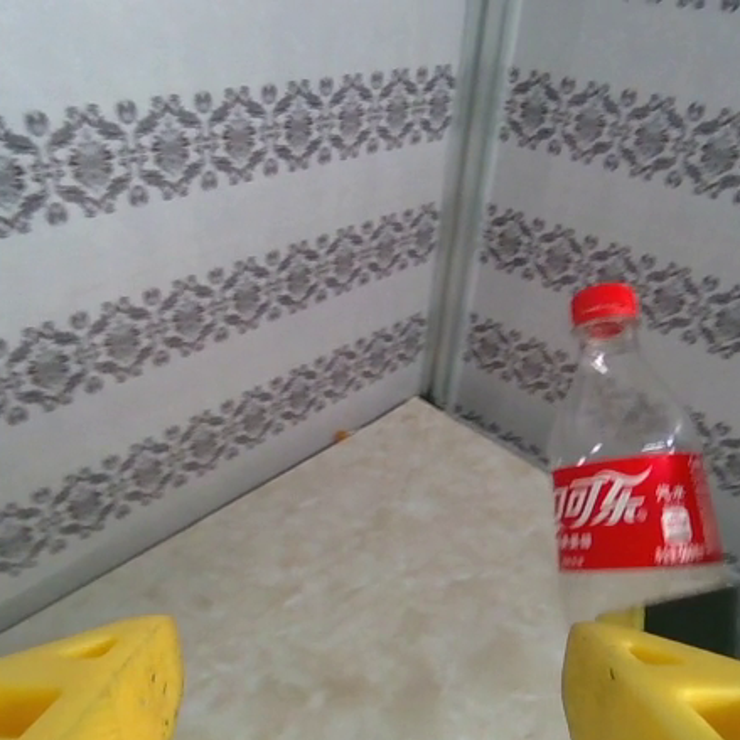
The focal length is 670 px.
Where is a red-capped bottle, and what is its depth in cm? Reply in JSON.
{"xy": [636, 523], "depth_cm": 26.5}
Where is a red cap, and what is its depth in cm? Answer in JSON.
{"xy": [602, 302], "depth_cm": 30.3}
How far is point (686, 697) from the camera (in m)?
0.069
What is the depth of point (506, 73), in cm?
64.1
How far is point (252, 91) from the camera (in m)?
0.495
